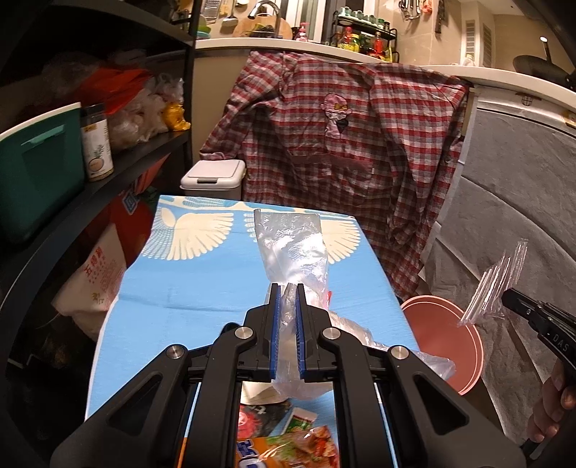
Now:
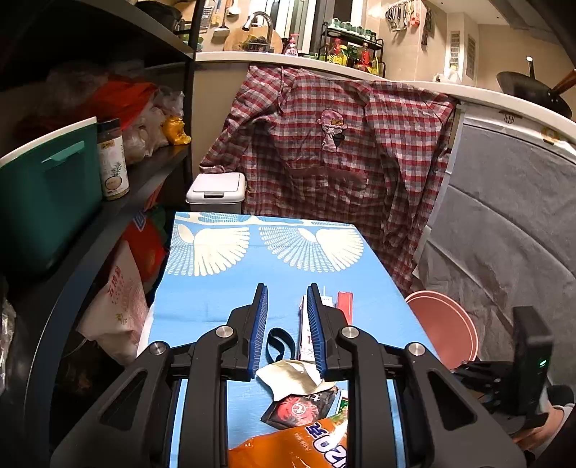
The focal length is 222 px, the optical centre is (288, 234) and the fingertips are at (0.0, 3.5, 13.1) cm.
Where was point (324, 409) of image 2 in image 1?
[269, 425]
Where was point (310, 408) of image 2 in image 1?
[252, 420]
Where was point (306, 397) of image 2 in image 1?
[250, 408]
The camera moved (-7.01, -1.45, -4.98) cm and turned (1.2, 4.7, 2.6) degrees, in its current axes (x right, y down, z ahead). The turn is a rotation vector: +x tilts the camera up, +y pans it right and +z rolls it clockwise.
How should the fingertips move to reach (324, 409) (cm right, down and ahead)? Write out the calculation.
Same point in image 1: (269, 425)
Lens distortion: too large to triangulate
Depth ~ 21.6 cm
Right of the camera ~ 4.6 cm
Down from the camera ~ 22.3 cm
From the fingertips = (right, down, depth) - fingertips = (4.6, 22.3, 21.6) - (0.0, 3.5, 13.1) = (4.6, 18.8, 8.5) cm
Would closing now pinch that exact spot? no
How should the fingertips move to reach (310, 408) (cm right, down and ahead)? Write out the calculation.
Same point in image 1: (252, 420)
Lens distortion: too large to triangulate
Depth ~ 21.7 cm
Right of the camera ~ 2.8 cm
Down from the camera ~ 22.0 cm
From the fingertips = (right, down, depth) - fingertips = (2.8, 22.0, 21.7) - (0.0, 3.5, 13.1) = (2.8, 18.5, 8.6) cm
Would closing now pinch that exact spot? no
